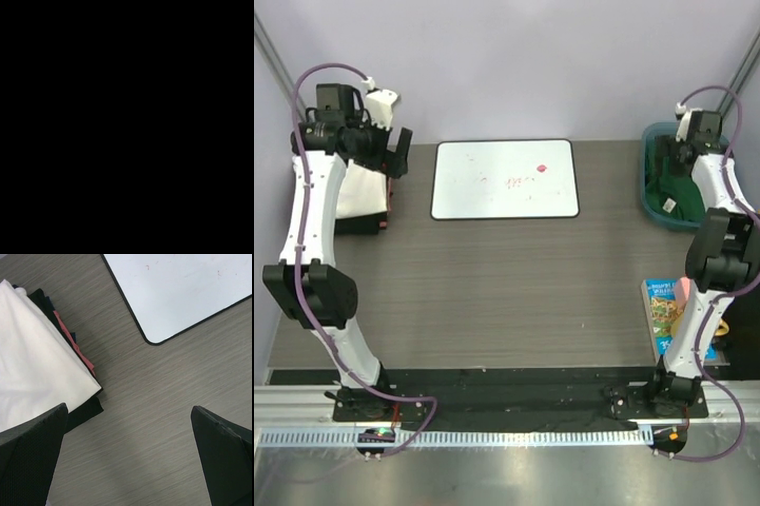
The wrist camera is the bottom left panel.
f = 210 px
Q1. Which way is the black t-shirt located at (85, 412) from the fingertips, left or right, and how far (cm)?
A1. 8.4 cm to the left

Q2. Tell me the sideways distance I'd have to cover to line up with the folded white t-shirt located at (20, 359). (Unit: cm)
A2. 17.8 cm to the left

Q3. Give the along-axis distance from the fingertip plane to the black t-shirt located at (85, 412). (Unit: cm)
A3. about 10.9 cm

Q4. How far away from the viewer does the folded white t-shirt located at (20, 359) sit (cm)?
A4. about 32.5 cm

